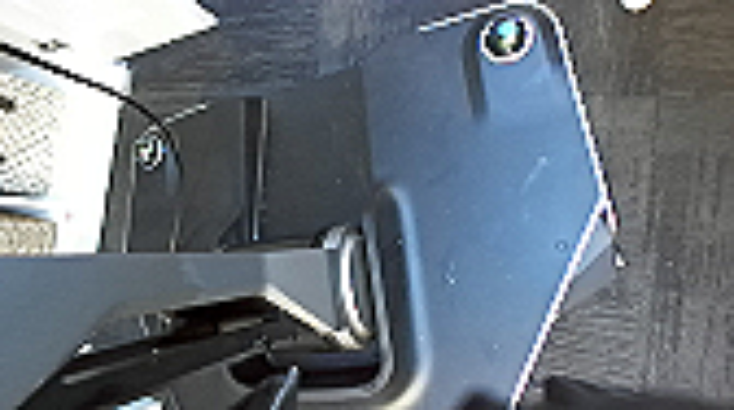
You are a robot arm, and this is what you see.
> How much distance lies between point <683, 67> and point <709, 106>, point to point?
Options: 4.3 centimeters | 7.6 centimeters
7.6 centimeters
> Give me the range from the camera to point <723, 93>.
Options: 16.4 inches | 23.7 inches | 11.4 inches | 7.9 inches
23.7 inches
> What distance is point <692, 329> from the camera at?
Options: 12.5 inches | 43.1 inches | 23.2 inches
23.2 inches
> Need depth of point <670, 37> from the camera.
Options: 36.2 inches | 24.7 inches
24.7 inches
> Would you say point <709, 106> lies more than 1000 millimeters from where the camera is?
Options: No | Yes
No
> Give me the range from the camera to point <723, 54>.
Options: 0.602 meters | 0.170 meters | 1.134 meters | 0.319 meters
0.602 meters
